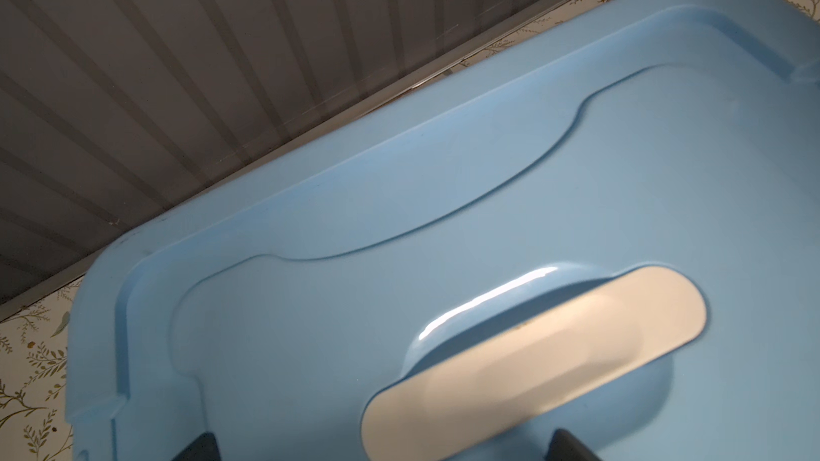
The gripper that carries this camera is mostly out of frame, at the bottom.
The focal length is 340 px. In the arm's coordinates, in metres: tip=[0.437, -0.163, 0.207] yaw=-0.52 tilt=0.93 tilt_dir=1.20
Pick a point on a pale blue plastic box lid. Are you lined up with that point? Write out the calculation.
Pale blue plastic box lid: at (421, 191)
Going straight down, the gripper lands at: (387, 451)
Error right in the image ≈ 0.016 m
Error up in the image ≈ 0.090 m
Image right, in the arm's axes = (cos(yaw), sin(yaw)) = (cos(-0.52), sin(-0.52)) = (0.868, -0.497)
Image up, in the arm's axes = (-sin(yaw), cos(yaw)) = (0.497, 0.868)
Move = error right × image right + error up × image up = 0.016 × (0.868, -0.497) + 0.090 × (0.497, 0.868) = (0.059, 0.070) m
Goal = tip + move = (0.437, -0.163) + (0.059, 0.070) = (0.496, -0.093) m
Length of the move = √(0.059² + 0.070²) = 0.092 m
Lined up (within 0.02 m)? 0.092 ≥ 0.02, so no
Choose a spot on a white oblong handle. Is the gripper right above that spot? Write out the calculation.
White oblong handle: at (534, 369)
Going straight down, the gripper lands at: (387, 451)
Error right in the image ≈ 0.047 m
Error up in the image ≈ 0.021 m
Image right, in the arm's axes = (cos(yaw), sin(yaw)) = (cos(-0.52), sin(-0.52)) = (0.868, -0.497)
Image up, in the arm's axes = (-sin(yaw), cos(yaw)) = (0.497, 0.868)
Move = error right × image right + error up × image up = 0.047 × (0.868, -0.497) + 0.021 × (0.497, 0.868) = (0.051, -0.005) m
Goal = tip + move = (0.437, -0.163) + (0.051, -0.005) = (0.488, -0.168) m
Length of the move = √(0.051² + (-0.005)²) = 0.051 m
Lined up (within 0.02 m)? 0.051 ≥ 0.02, so no
